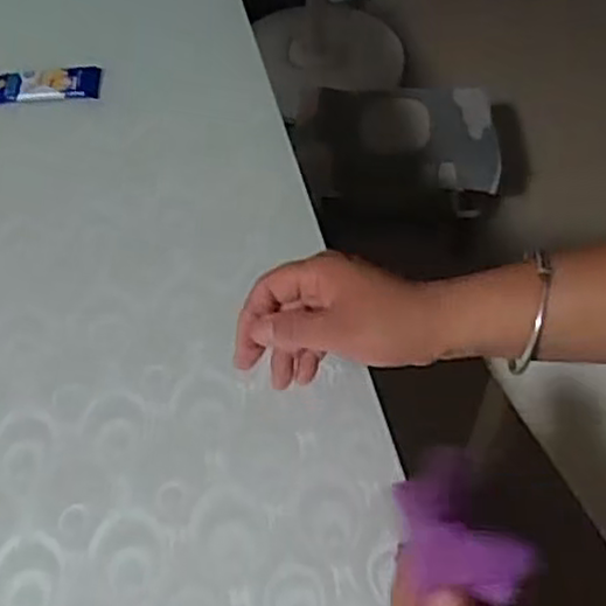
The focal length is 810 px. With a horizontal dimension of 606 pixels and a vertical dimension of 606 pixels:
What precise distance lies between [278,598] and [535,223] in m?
1.33

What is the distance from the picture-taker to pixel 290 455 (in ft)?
1.98

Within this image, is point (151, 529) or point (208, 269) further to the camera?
point (208, 269)

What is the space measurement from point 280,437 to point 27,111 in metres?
0.42

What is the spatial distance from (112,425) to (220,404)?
8.2cm

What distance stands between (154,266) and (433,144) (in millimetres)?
763

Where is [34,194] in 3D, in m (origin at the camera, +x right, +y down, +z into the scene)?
(-0.249, -0.101, 0.723)

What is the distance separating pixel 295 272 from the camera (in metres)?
0.48

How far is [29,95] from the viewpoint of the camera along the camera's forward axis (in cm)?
78.3

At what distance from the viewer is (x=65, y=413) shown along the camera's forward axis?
616 mm

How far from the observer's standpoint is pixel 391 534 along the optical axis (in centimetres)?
56.9

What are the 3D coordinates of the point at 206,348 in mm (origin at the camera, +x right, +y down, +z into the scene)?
(-78, 34, 643)

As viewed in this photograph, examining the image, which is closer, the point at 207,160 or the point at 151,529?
the point at 151,529

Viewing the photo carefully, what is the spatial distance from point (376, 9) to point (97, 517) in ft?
5.33

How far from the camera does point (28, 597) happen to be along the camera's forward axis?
1.798 feet

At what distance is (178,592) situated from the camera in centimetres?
55.3

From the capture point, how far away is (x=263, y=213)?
2.301 ft

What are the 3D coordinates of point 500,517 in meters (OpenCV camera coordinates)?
(0.283, 0.306, 1.253)

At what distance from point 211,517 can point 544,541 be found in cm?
80.5

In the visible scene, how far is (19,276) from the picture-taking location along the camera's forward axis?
2.249ft

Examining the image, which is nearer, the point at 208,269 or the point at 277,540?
the point at 277,540
